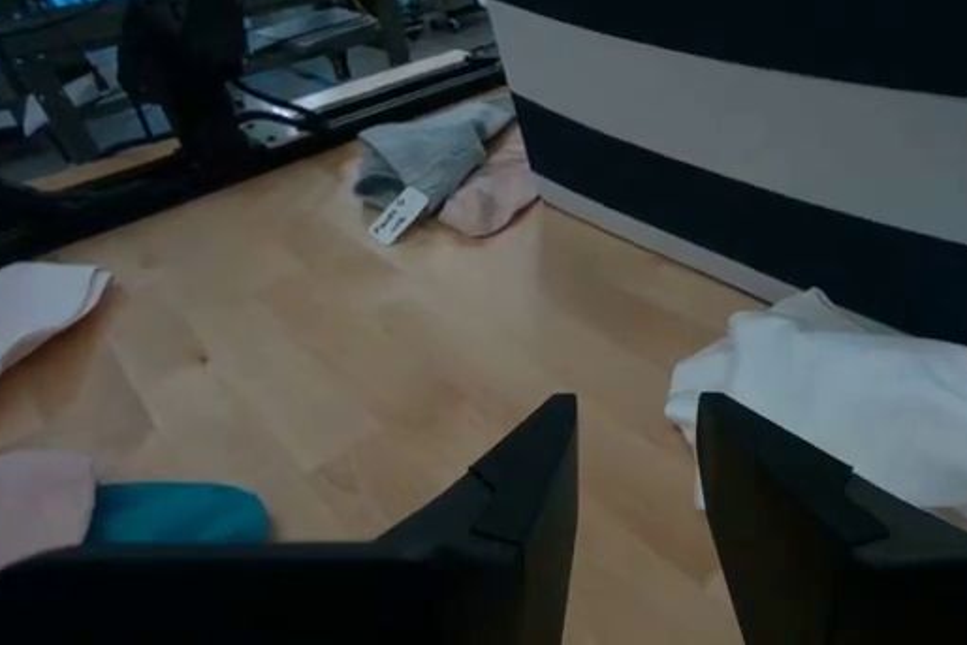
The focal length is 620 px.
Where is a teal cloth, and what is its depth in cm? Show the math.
Pixel: (145, 512)
Endpoints: (93, 513), (266, 513)
Size in pixels = 266 - 93 = 173 px
Physical size ≈ 8.0 cm
Distance from the camera = focal length · physical size / size in pixels = 620 · 8.0 / 173 = 28.7 cm
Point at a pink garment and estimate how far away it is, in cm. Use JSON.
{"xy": [495, 192], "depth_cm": 52.6}
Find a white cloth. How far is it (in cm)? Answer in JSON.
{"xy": [894, 399], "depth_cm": 26.3}
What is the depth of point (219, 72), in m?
0.53
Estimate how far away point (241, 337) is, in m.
0.40
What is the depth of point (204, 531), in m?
0.27
